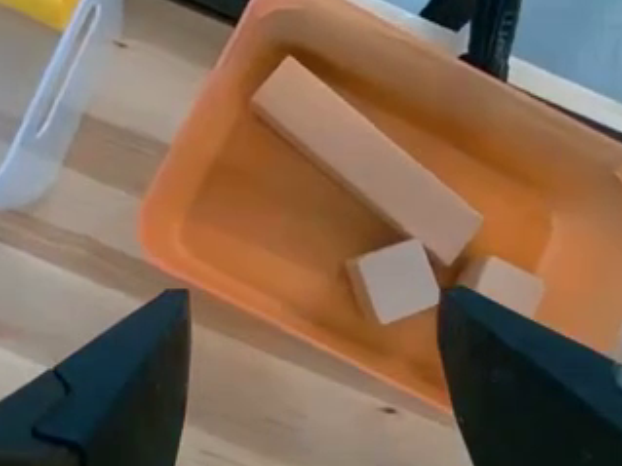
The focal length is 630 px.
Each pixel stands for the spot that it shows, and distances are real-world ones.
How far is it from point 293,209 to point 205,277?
5.4 centimetres

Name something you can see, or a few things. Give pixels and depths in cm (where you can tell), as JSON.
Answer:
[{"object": "orange bin", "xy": [213, 233], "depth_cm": 30.3}, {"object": "clear bin", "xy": [65, 55]}]

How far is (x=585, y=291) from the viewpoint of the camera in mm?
292

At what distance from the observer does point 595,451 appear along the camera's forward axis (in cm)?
6.7

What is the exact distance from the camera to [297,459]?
29.8cm

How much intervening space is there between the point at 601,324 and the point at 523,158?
8.4 cm

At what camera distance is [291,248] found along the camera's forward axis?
0.308 metres

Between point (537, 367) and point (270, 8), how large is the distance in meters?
0.215

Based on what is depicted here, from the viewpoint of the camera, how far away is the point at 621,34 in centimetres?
132.1

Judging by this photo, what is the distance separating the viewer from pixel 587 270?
0.299m

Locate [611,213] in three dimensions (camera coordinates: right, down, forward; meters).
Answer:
(0.134, -0.009, 0.294)

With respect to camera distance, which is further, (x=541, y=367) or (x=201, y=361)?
(x=201, y=361)

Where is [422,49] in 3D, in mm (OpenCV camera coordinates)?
(46, -76, 264)

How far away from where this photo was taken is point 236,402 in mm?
296

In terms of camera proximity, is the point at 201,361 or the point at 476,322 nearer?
the point at 476,322

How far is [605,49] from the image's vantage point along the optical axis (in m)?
1.313

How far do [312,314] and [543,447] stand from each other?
0.231 metres

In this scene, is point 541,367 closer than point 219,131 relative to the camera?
Yes
